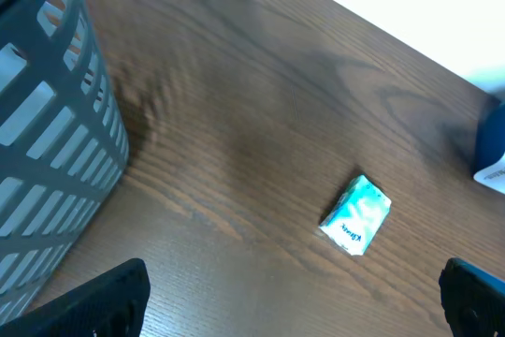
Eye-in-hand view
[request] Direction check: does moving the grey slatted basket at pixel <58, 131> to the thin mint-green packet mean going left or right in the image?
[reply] right
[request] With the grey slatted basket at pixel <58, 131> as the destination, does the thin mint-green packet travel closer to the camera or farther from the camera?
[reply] closer
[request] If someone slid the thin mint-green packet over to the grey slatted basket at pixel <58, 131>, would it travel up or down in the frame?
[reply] up
